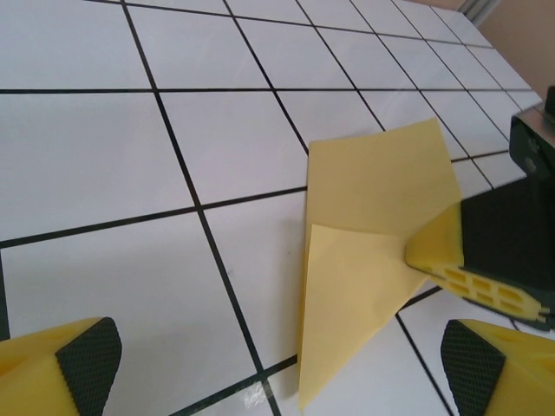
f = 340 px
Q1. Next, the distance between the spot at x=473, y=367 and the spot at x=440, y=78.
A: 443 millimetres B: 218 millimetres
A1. A

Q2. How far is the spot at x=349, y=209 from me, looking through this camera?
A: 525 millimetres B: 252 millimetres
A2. B

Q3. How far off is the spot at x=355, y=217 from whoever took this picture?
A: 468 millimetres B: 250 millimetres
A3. B

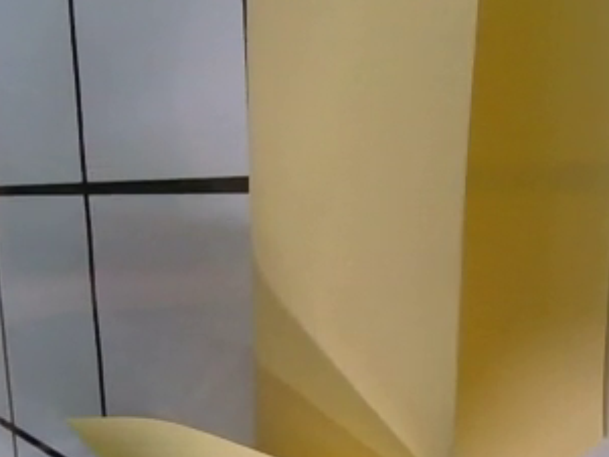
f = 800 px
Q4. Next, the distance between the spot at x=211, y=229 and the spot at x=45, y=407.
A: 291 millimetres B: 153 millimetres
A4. B

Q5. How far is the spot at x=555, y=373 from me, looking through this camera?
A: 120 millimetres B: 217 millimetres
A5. A

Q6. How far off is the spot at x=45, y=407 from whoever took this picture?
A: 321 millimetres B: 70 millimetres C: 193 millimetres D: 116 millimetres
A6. A

